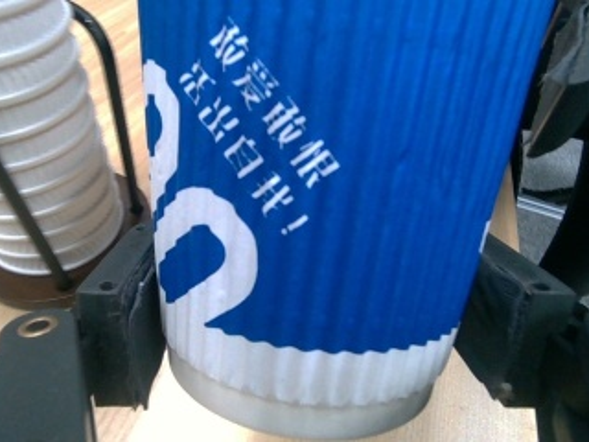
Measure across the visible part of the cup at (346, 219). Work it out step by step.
Physical span ~ 5.4 cm
Edge pixels: (155, 219), (488, 219)
Apparent span = 488 - 155 = 333 px
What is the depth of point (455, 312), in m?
0.069
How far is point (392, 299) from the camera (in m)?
0.061
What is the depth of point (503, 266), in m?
0.075
